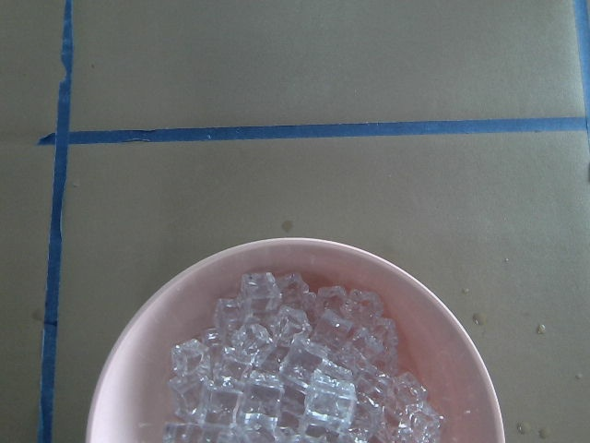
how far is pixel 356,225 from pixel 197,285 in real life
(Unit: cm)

Around 13.4 cm.

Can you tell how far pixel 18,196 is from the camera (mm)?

Pixel 18,196 sits about 325 mm away.

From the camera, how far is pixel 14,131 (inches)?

That's 13.0 in.

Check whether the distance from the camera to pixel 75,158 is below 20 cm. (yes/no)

no

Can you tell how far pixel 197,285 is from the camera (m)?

0.232 m.

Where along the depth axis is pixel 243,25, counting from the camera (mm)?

Maybe 337 mm.

